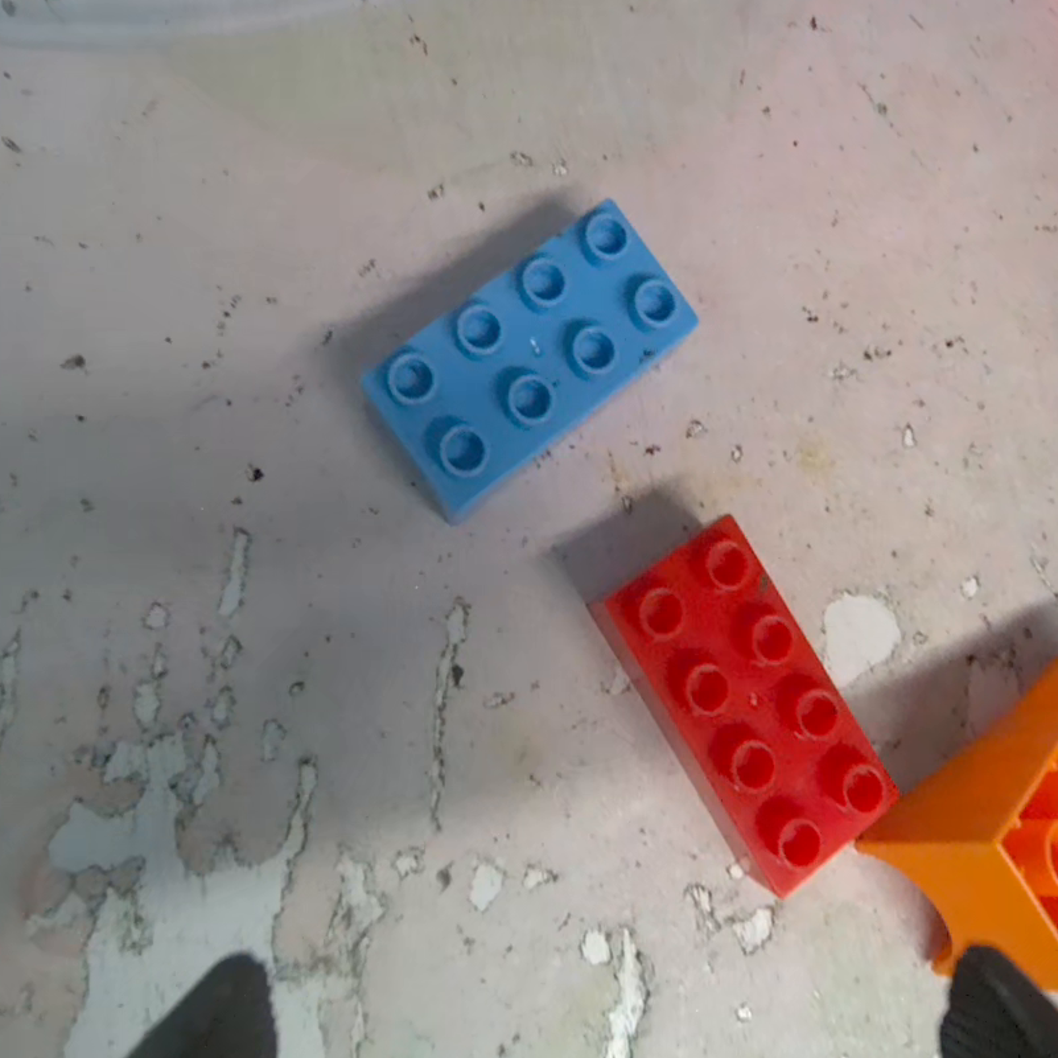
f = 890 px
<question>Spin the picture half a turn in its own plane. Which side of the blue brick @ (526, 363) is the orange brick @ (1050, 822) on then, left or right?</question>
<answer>left</answer>
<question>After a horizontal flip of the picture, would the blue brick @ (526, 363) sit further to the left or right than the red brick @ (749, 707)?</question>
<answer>right</answer>
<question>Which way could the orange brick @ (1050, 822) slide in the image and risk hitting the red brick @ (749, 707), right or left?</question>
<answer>left</answer>
